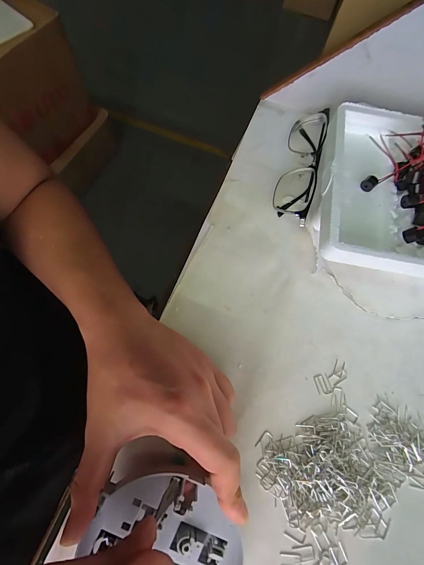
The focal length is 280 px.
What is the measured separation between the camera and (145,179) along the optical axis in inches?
48.95

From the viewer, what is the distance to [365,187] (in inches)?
10.41

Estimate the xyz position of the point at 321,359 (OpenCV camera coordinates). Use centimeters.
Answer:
(9.8, 6.9, 25.6)

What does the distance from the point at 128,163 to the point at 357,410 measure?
4.127 ft

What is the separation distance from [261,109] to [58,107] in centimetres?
109.7

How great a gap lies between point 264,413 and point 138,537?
12.1 cm

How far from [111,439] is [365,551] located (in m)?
0.204

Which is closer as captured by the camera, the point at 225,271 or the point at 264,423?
the point at 264,423

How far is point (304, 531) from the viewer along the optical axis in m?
0.212

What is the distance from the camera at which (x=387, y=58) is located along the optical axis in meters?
0.286

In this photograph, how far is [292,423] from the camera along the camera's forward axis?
238mm

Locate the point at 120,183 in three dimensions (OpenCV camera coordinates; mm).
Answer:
(-409, -443, 1264)

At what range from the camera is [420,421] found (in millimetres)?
242

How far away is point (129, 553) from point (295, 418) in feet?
0.481

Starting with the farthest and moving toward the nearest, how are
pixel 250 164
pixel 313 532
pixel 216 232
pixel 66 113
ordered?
1. pixel 66 113
2. pixel 250 164
3. pixel 216 232
4. pixel 313 532

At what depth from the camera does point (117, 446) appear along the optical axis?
0.186 m

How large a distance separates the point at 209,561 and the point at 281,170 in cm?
34.7

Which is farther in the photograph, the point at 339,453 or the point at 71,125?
the point at 71,125

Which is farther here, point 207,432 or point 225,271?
point 225,271

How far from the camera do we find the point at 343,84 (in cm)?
31.9

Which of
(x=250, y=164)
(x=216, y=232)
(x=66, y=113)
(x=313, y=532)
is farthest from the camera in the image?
(x=66, y=113)

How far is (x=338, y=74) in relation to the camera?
310 millimetres

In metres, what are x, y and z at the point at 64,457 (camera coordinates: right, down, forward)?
(-0.168, 0.199, 0.323)
